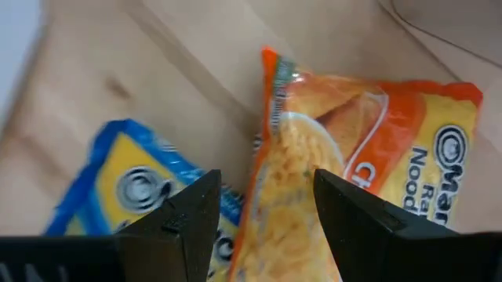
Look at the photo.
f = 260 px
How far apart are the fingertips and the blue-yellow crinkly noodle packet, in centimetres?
7.1 cm
